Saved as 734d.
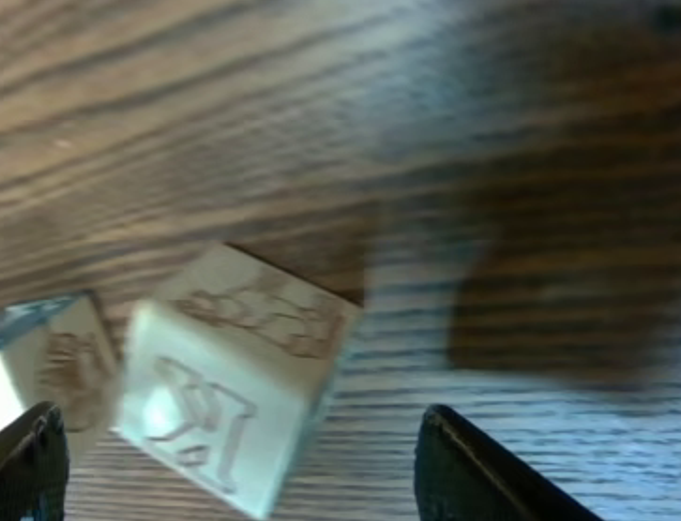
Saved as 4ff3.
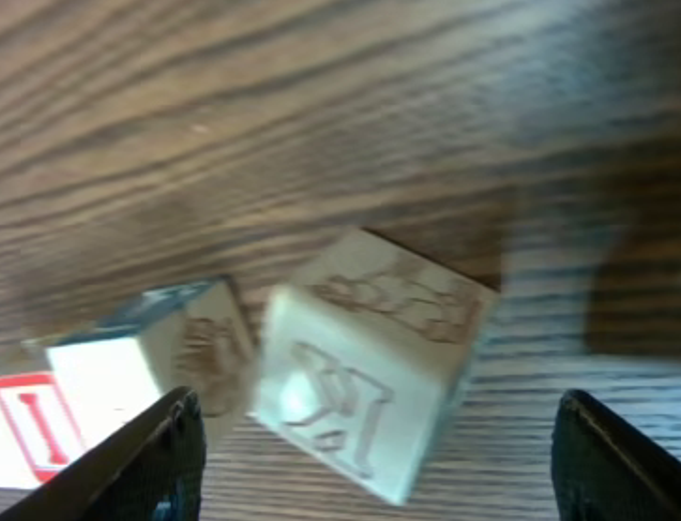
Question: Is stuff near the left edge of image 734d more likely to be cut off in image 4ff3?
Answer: no

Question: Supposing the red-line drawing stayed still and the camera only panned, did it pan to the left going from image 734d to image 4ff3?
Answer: yes

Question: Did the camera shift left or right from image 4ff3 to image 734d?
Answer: right

